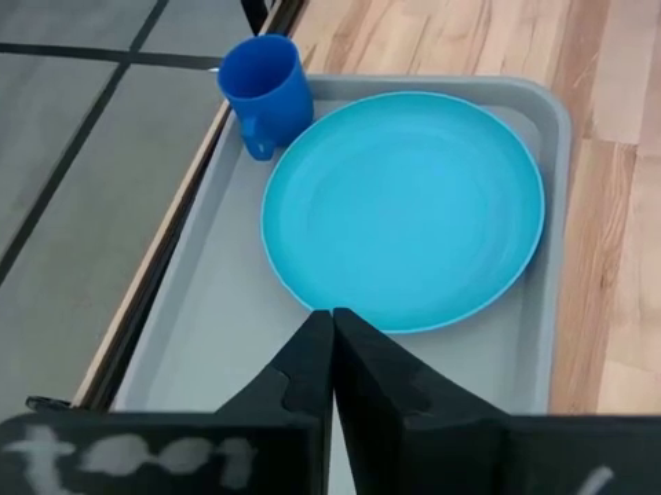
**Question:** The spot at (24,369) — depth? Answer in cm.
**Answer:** The spot at (24,369) has a depth from the camera of 150.8 cm.

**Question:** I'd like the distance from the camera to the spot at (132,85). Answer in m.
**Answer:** The estimated depth of the spot at (132,85) from the camera is 2.086 m.

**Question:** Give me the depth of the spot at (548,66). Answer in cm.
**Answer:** In camera coordinates, the spot at (548,66) has a depth of 49.7 cm.

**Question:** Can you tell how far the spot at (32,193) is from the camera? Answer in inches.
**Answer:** From the viewpoint of this photo, the spot at (32,193) is 74.8 in away.

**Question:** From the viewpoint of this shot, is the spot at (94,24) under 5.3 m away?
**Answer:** yep

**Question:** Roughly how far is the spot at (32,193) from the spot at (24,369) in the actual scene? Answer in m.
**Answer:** A string stretched from the spot at (32,193) to the spot at (24,369) would measure 0.828 m.

